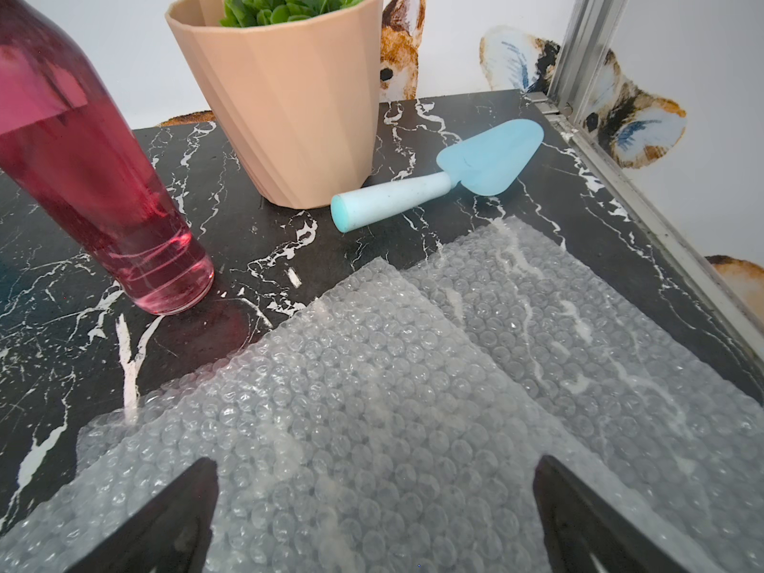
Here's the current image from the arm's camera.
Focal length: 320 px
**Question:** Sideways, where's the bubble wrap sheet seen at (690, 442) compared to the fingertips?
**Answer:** 14.7 cm right

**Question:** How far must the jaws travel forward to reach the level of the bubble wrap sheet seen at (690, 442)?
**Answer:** 4.4 cm

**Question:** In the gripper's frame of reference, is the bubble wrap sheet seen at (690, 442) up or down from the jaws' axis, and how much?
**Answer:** 4.0 cm down

